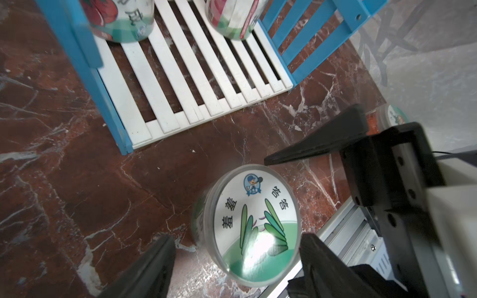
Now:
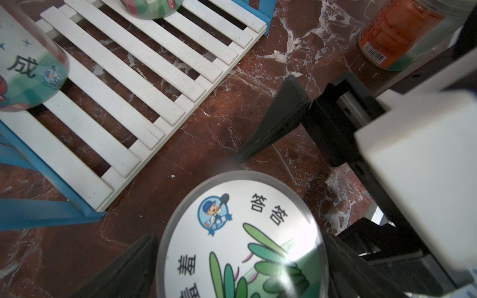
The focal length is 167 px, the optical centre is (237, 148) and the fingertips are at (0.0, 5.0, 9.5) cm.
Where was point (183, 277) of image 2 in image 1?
[227, 209]
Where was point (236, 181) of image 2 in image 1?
[267, 173]
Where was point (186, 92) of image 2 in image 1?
[228, 98]
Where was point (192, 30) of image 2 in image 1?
[246, 60]
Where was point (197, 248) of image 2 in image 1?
[238, 198]
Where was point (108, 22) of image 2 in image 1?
[191, 16]
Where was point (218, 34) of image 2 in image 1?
[262, 73]
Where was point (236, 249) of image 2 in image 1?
[258, 210]
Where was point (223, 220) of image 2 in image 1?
[256, 191]
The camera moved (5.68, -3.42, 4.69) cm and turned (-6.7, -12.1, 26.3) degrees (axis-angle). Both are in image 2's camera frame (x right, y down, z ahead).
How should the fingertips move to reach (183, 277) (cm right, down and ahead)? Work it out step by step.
Same point in image 1: (227, 209)
Lens distortion: small
With the camera's turn undone = (227, 209) rotated by (6.7, 12.1, -26.3) degrees = (285, 180)
Shift in x = 285 - 183 = 102 px
Pixels from centre = 285 - 237 = 48 px
Depth = (focal length * move right - pixels from centre * move ahead) / shift = (167 * 5.68 - 48 * 4.69) / 102 = (948.56 - 225.12) / 102 = 723.44 / 102 = 7.1 cm
Right of the camera ≈ -2.3 cm
Down from the camera ≈ 5.1 cm
Offset = (right, down, depth) - fingertips = (-2.3, 5.1, 7.1) - (0.0, 5.0, 9.5) = (-2.3, 0.1, -2.4) cm
Would the fingertips close on that exact spot? maybe
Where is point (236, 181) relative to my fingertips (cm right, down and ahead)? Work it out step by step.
Same point in image 1: (267, 173)
Lens distortion: small
With the camera's turn undone = (267, 173) rotated by (6.7, 12.1, -26.3) degrees = (308, 130)
Shift in x = 308 - 236 = 72 px
Pixels from centre = 308 - 237 = 71 px
Depth = (focal length * move right - pixels from centre * move ahead) / shift = (167 * 5.68 - 71 * 4.69) / 72 = (948.56 - 332.99) / 72 = 615.57 / 72 = 8.5 cm
Right of the camera = (x - centre x) * depth / focal length = (236 - 237) * 8.5 / 167 = -0.1 cm
Down from the camera = (y - centre y) * depth / focal length = (181 - 148) * 8.5 / 167 = 1.7 cm
Offset = (right, down, depth) - fingertips = (-0.1, 1.7, 8.5) - (0.0, 5.0, 9.5) = (-0.1, -3.3, -1.0) cm
Would the fingertips close on that exact spot? no
